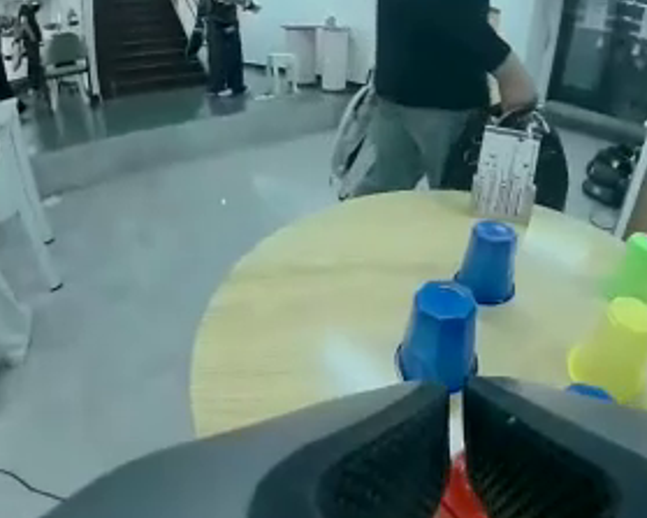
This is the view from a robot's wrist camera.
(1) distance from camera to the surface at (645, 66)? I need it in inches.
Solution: about 107.6 inches
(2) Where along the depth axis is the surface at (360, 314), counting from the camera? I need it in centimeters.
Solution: about 36.5 centimeters
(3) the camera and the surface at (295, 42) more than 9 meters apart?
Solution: no
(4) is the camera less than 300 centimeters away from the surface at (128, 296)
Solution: yes
